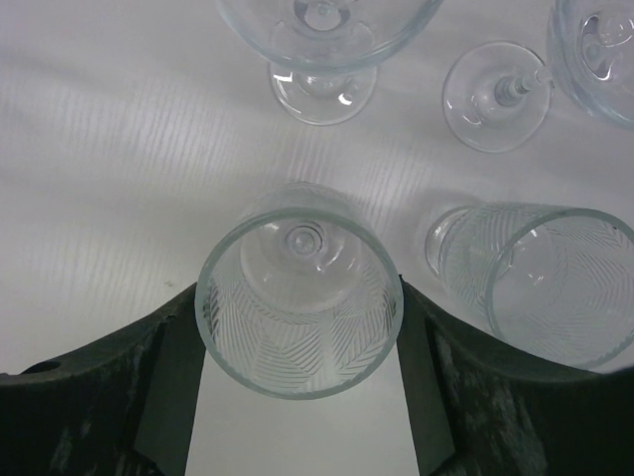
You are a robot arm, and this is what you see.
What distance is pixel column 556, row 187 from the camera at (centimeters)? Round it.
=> around 26 cm
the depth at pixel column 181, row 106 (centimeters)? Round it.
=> around 25 cm
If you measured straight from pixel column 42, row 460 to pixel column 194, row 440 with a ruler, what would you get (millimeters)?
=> around 256 mm
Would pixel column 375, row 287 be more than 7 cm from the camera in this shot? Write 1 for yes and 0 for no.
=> 1
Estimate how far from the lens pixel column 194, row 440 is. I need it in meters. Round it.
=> around 0.29 m
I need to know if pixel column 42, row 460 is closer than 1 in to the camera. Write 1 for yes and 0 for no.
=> 0
